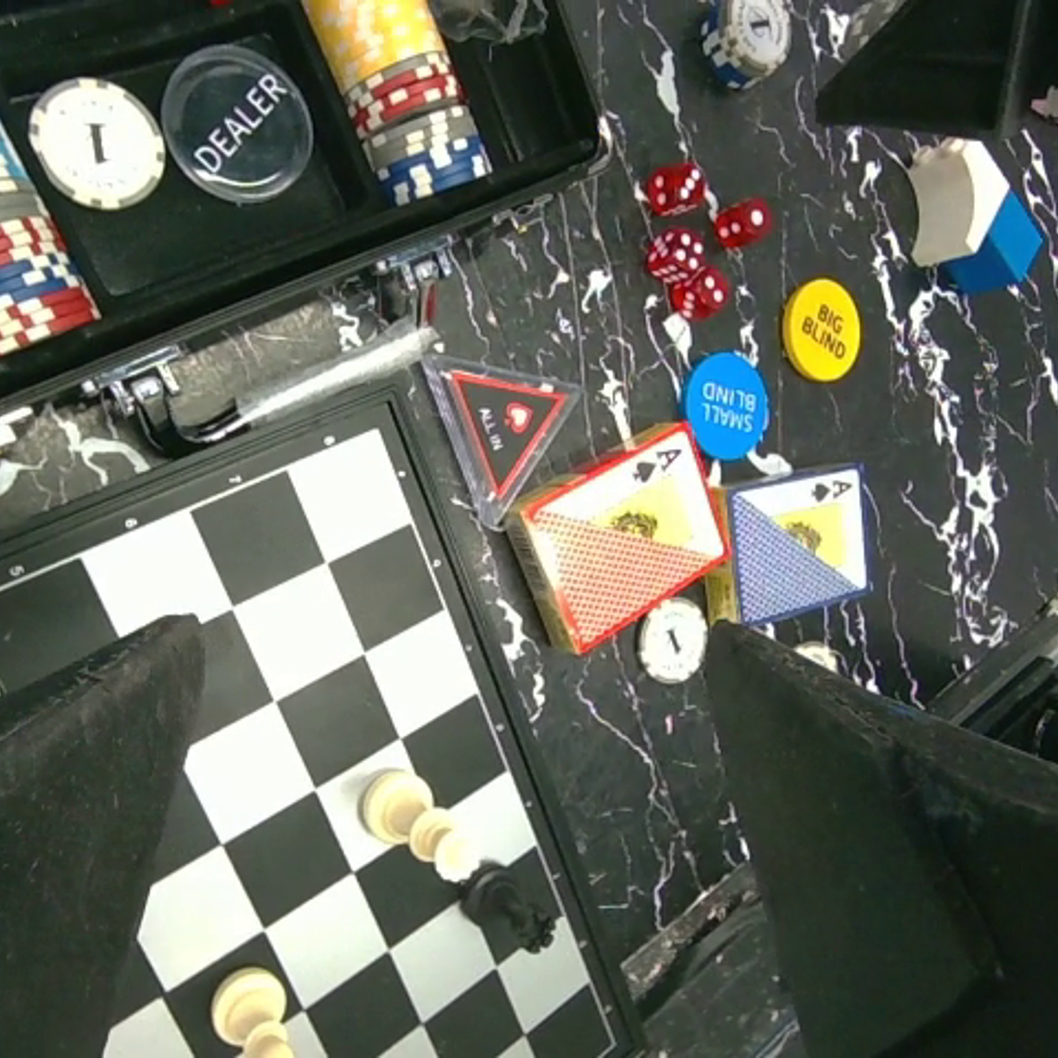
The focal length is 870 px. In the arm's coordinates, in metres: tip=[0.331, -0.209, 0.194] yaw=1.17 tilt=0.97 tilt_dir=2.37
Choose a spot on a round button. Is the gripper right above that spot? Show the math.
Round button: pixel (821, 320)
Going straight down, the gripper lands at: (238, 589)
Gap right in the image ≈ 0.288 m
Gap up in the image ≈ 0.127 m
Image right, in the arm's axes = (cos(yaw), sin(yaw)) = (cos(1.17), sin(1.17)) = (0.390, 0.921)
Image up, in the arm's axes = (-sin(yaw), cos(yaw)) = (-0.921, 0.390)
Move = gap right * image right + gap up * image up = 0.288 * (0.390, 0.921) + 0.127 * (-0.921, 0.390) = (-0.005, 0.315) m
Target = tip + move = (0.331, -0.209) + (-0.005, 0.315) = (0.326, 0.106) m
Distance to move = sqrt((-0.005)^2 + 0.315^2) = 0.315 m
Lined up (within 0.02 m)? 0.315 >= 0.02, so no
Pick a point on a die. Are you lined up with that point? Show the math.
Die: pixel (679, 186)
Going straight down, the gripper lands at: (238, 589)
Gap right in the image ≈ 0.186 m
Gap up in the image ≈ 0.169 m
Image right, in the arm's axes = (cos(yaw), sin(yaw)) = (cos(1.17), sin(1.17)) = (0.390, 0.921)
Image up, in the arm's axes = (-sin(yaw), cos(yaw)) = (-0.921, 0.390)
Move = gap right * image right + gap up * image up = 0.186 * (0.390, 0.921) + 0.169 * (-0.921, 0.390) = (-0.083, 0.237) m
Target = tip + move = (0.331, -0.209) + (-0.083, 0.237) = (0.248, 0.028) m
Distance to move = sqrt((-0.083)^2 + 0.237^2) = 0.251 m
Lined up (within 0.02 m)? 0.251 >= 0.02, so no
